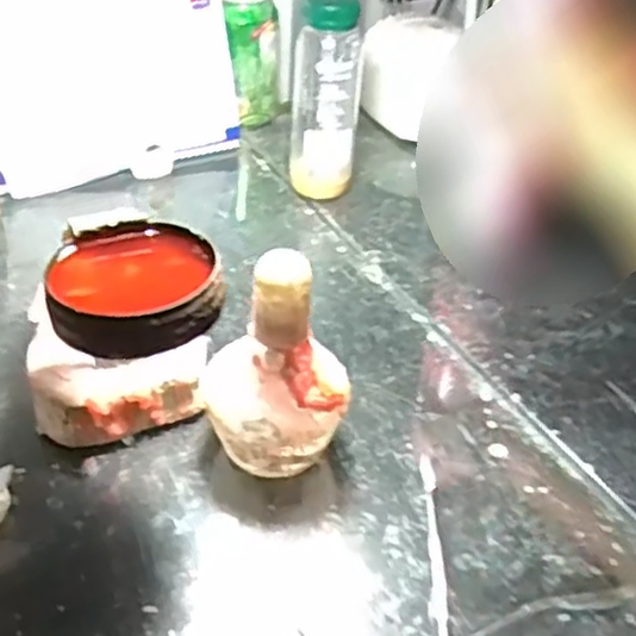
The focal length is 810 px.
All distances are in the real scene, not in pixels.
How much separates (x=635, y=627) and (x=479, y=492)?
9.7cm

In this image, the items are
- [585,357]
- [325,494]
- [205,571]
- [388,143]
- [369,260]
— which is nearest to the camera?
[205,571]

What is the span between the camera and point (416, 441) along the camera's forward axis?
0.464m

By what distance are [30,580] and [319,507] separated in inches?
5.70

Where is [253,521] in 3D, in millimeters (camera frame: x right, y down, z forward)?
(-33, 104, 416)

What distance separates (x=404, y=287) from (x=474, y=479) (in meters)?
0.173

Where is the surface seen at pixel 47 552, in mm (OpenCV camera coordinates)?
(-131, 113, 392)

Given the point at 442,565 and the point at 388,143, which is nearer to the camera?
the point at 442,565

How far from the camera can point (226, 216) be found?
2.077 feet

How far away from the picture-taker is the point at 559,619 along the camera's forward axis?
38.3cm

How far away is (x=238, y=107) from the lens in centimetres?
71.5

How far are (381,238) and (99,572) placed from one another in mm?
339

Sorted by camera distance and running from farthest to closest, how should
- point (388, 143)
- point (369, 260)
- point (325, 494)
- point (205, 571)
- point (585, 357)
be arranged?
point (388, 143) → point (369, 260) → point (585, 357) → point (325, 494) → point (205, 571)

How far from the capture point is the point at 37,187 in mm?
636

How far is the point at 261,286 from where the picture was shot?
0.379 metres

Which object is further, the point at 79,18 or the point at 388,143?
the point at 388,143

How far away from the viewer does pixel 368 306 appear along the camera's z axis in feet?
1.832

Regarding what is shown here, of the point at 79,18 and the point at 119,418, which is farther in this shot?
the point at 79,18

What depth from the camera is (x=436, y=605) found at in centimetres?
38.1

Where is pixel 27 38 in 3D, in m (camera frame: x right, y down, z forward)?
(-0.220, -0.212, 0.611)

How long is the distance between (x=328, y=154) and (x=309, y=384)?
28.9cm

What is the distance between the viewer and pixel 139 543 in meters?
0.400

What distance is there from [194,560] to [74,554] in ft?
0.190
